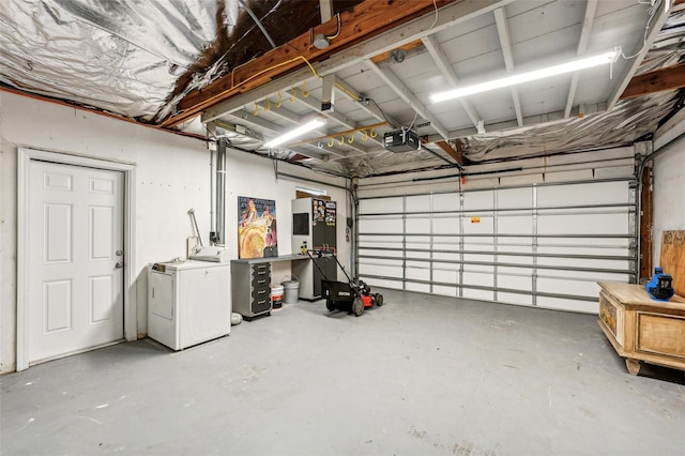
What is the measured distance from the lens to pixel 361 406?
2.22 metres

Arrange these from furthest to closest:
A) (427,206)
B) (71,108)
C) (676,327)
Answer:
(427,206) → (71,108) → (676,327)

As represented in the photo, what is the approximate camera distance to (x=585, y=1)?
71.6 inches

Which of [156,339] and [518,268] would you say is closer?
[156,339]

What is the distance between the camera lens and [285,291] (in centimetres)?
538

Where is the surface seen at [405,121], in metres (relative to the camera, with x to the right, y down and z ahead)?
(0.88, -1.50, 4.00)

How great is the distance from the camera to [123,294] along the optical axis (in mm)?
3580

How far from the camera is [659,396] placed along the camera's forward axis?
2.39m

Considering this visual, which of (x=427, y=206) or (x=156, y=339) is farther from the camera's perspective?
(x=427, y=206)

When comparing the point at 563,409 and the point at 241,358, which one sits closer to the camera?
the point at 563,409

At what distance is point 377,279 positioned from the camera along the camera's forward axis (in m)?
7.13

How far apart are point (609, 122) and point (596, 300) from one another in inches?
113

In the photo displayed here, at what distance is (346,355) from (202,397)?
143cm

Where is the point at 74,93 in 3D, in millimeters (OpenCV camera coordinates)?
(-2722, -1364, 2881)

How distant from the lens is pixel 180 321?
326 cm

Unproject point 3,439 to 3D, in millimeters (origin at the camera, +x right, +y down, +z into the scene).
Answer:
(-2234, 1394, 1871)

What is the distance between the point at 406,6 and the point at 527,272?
515 cm

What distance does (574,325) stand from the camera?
4.19 m

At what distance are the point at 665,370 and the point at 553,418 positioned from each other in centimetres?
181

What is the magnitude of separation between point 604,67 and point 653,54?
296 mm

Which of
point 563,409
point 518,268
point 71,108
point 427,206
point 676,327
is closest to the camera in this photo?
point 563,409

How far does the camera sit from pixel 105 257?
346 centimetres

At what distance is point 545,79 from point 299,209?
4298 millimetres
